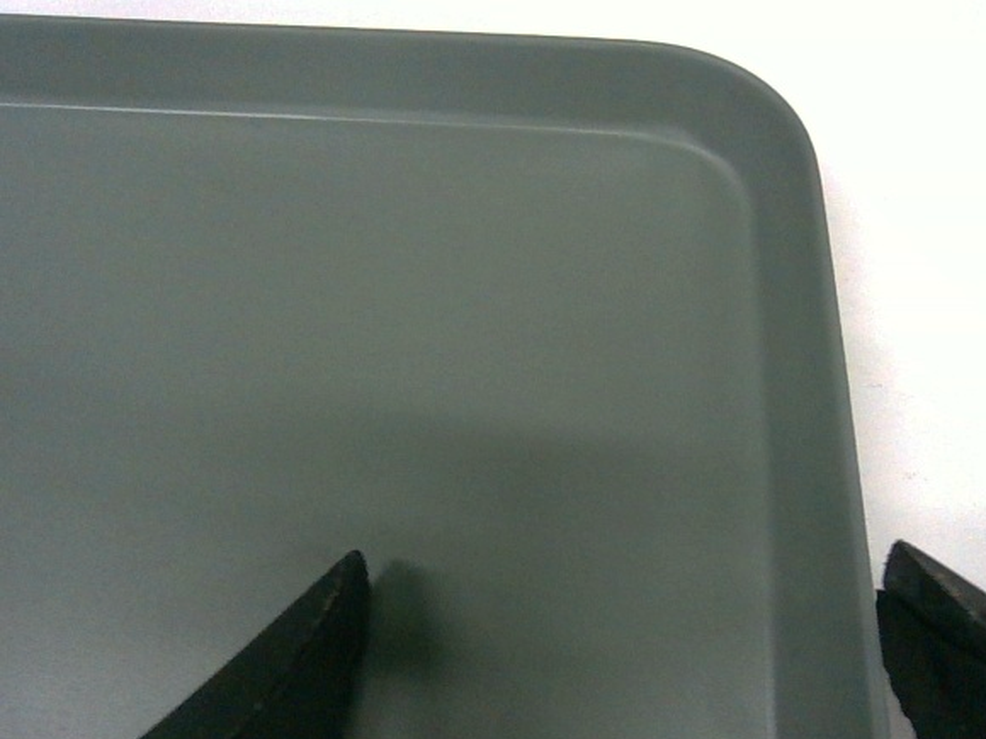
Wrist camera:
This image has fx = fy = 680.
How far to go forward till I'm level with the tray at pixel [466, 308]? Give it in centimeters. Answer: 4.2 cm
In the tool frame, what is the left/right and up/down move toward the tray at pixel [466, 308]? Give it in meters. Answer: Left 0.026 m, up 0.025 m
